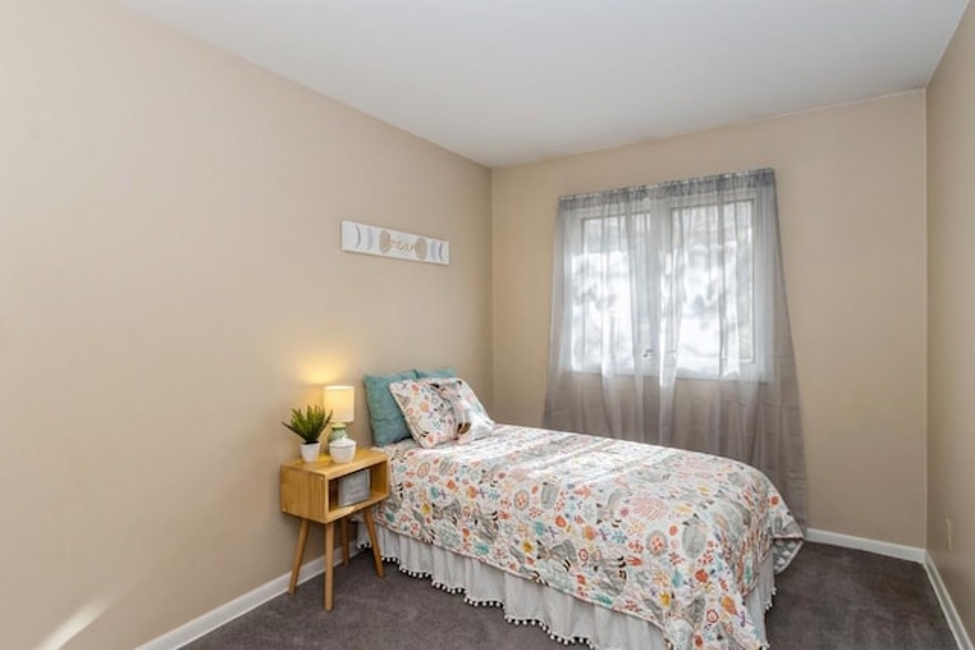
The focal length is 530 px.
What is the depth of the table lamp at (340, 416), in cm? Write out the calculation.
Edge pixels: (339, 384), (339, 439)
Real span ≈ 28.9 cm
Apparent span = 439 − 384 = 55 px
Distance from the camera = focal length × real span / apparent span = 530 × 28.9 / 55 = 278.5 cm
